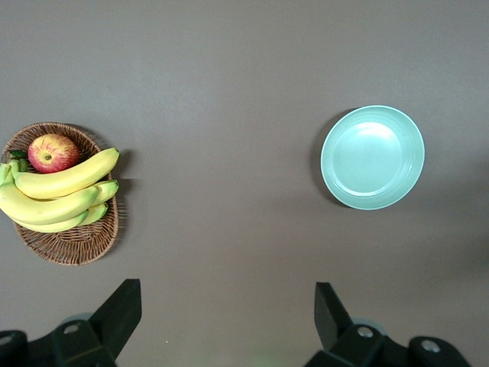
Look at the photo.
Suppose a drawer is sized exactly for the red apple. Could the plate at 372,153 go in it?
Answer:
no
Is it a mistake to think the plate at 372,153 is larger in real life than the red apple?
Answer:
no
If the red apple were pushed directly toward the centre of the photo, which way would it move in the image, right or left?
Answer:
right
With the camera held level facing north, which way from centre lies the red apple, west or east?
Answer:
west
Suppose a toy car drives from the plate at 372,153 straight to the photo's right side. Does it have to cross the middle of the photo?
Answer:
no
